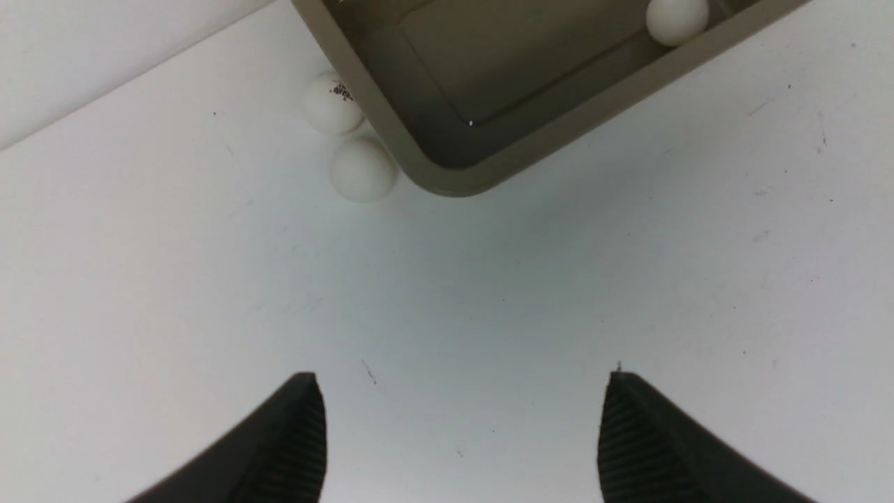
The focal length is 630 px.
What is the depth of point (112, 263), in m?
0.399
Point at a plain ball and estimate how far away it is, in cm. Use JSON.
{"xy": [675, 25], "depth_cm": 41.3}
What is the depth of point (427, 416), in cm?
37.7
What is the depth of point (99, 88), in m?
0.423
